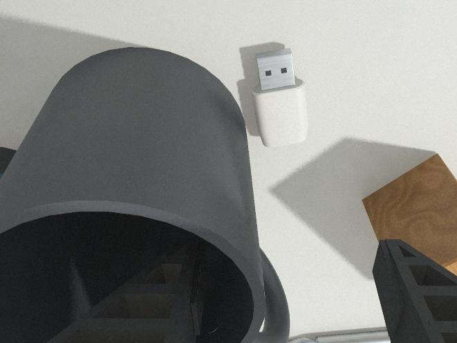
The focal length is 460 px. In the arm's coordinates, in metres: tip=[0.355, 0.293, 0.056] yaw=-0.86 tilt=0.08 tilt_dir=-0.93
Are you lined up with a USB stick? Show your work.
USB stick: at (279, 100)
Going straight down, the gripper lands at: (273, 158)
Gap right in the picture ≈ 0.001 m
Gap up in the picture ≈ 0.031 m
Picture right, in the arm's axes = (cos(yaw), sin(yaw)) = (cos(-0.86), sin(-0.86)) = (0.652, -0.758)
Picture up, in the arm's axes = (-sin(yaw), cos(yaw)) = (0.758, 0.652)
Move = gap right × picture right + gap up × picture up = 0.001 × (0.652, -0.758) + 0.031 × (0.758, 0.652) = (0.024, 0.019) m
New position = tip + move = (0.355, 0.293) + (0.024, 0.019) = (0.379, 0.312) m
Distance to move = √(0.024² + 0.019²) = 0.031 m
Lined up (within 0.02 m)? 0.031 ≥ 0.02, so no
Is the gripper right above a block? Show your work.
Block: at (437, 223)
Going straight down, the gripper lands at: (273, 158)
Gap right in the picture ≈ 0.057 m
Gap up in the picture ≈ -0.008 m
Picture right, in the arm's axes = (cos(yaw), sin(yaw)) = (cos(-0.86), sin(-0.86)) = (0.652, -0.758)
Picture up, in the arm's axes = (-sin(yaw), cos(yaw)) = (0.758, 0.652)
Move = gap right × picture right + gap up × picture up = 0.057 × (0.652, -0.758) + (-0.008) × (0.758, 0.652) = (0.031, -0.048) m
New position = tip + move = (0.355, 0.293) + (0.031, -0.048) = (0.386, 0.245) m
Distance to move = √(0.031² + (-0.048)²) = 0.057 m
Lined up (within 0.02 m)? 0.057 ≥ 0.02, so no
